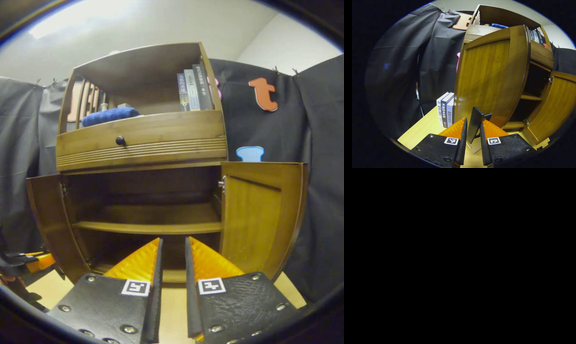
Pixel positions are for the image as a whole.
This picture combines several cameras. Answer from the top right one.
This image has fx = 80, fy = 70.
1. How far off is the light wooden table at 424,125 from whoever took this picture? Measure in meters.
0.352 m
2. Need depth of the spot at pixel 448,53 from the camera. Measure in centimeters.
56.8 cm
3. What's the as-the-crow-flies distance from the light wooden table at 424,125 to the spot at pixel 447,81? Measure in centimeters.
45.2 cm
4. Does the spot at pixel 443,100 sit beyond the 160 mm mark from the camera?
Yes
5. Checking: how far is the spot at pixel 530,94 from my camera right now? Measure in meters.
0.328 m
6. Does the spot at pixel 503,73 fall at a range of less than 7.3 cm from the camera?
No
